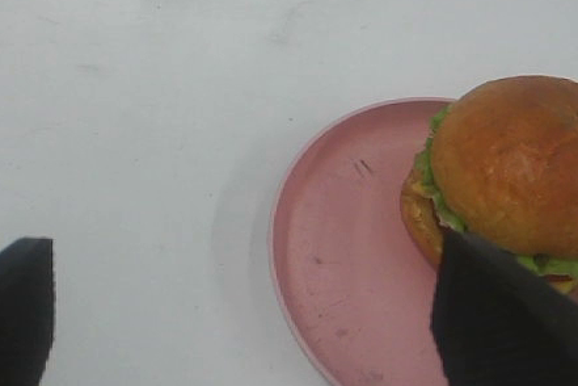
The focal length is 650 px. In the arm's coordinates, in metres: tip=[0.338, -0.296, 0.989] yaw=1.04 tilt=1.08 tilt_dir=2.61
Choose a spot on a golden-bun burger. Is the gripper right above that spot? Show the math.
Golden-bun burger: at (534, 177)
Going straight down, the gripper lands: below the picture
Gap right in the picture ≈ 0.131 m
Gap up in the picture ≈ 0.112 m
Picture right, in the arm's axes = (cos(yaw), sin(yaw)) = (cos(1.04), sin(1.04)) = (0.506, 0.862)
Picture up, in the arm's axes = (-sin(yaw), cos(yaw)) = (-0.862, 0.506)
Move = gap right × picture right + gap up × picture up = 0.131 × (0.506, 0.862) + 0.112 × (-0.862, 0.506) = (-0.030, 0.170) m
Target = tip + move = (0.338, -0.296) + (-0.030, 0.170) = (0.308, -0.126) m
Distance to move = √((-0.030)² + 0.170²) = 0.173 m
Lined up (within 0.02 m)? 0.173 ≥ 0.02, so no
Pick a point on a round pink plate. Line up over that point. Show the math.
Round pink plate: at (350, 269)
Going straight down, the gripper lands: below the picture
Gap right in the picture ≈ 0.065 m
Gap up in the picture ≈ 0.120 m
Picture right, in the arm's axes = (cos(yaw), sin(yaw)) = (cos(1.04), sin(1.04)) = (0.506, 0.862)
Picture up, in the arm's axes = (-sin(yaw), cos(yaw)) = (-0.862, 0.506)
Move = gap right × picture right + gap up × picture up = 0.065 × (0.506, 0.862) + 0.120 × (-0.862, 0.506) = (-0.071, 0.117) m
Target = tip + move = (0.338, -0.296) + (-0.071, 0.117) = (0.267, -0.179) m
Distance to move = √((-0.071)² + 0.117²) = 0.137 m
Lined up already (within 0.02 m)? 0.137 ≥ 0.02, so no
